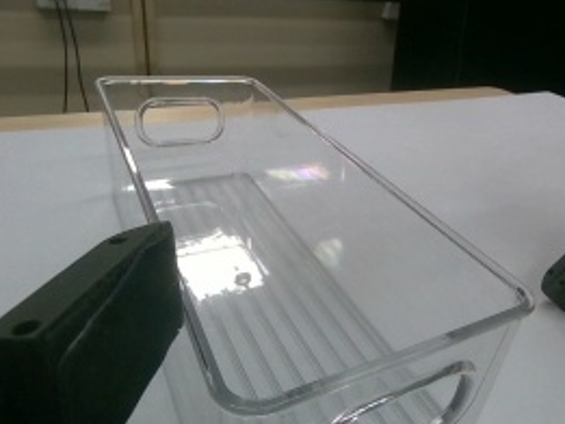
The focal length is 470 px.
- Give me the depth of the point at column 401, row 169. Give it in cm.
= 39.3
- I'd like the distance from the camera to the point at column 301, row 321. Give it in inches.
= 9.1
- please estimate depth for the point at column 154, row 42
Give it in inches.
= 59.9
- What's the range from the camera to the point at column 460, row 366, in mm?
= 129
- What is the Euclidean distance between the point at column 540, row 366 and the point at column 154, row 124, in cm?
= 27.2
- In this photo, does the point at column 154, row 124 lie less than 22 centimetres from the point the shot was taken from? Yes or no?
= no
